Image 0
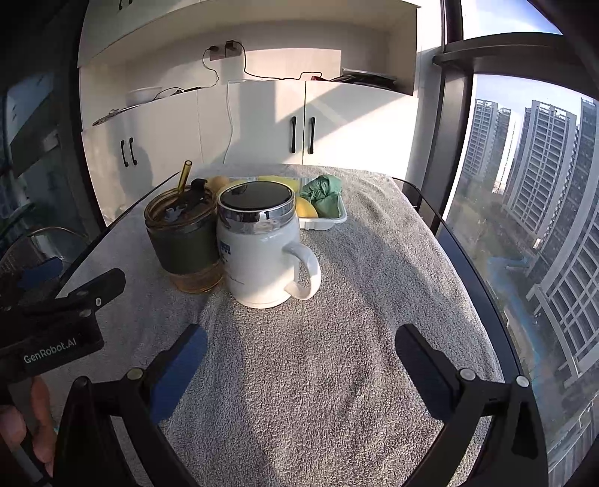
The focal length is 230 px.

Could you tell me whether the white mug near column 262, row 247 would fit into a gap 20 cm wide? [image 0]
Yes
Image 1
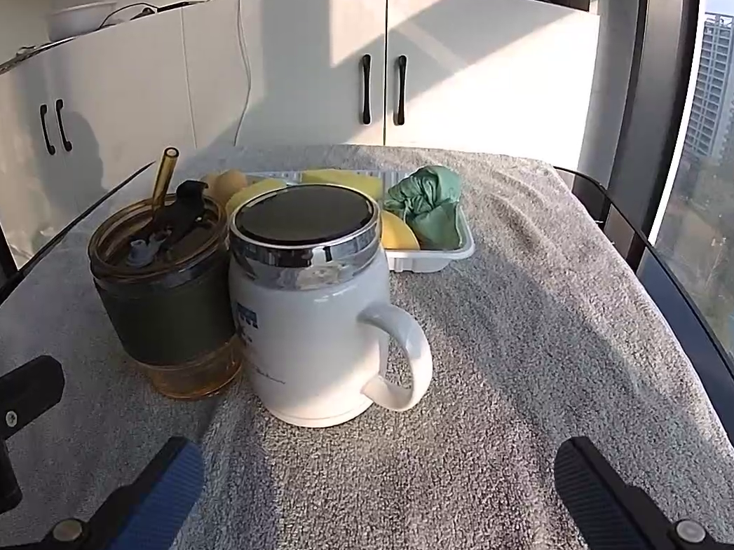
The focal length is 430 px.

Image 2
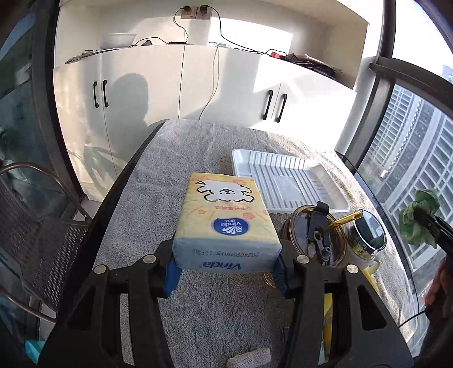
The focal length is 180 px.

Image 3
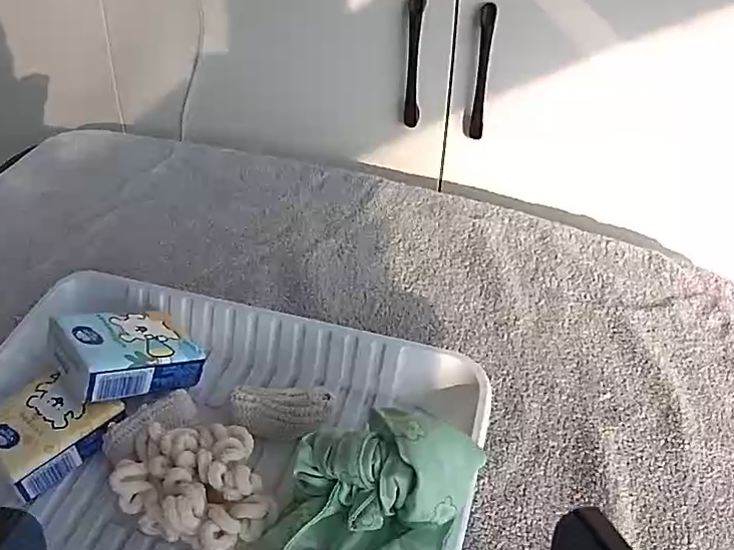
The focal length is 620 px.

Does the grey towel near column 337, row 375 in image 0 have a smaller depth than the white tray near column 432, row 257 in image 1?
Yes
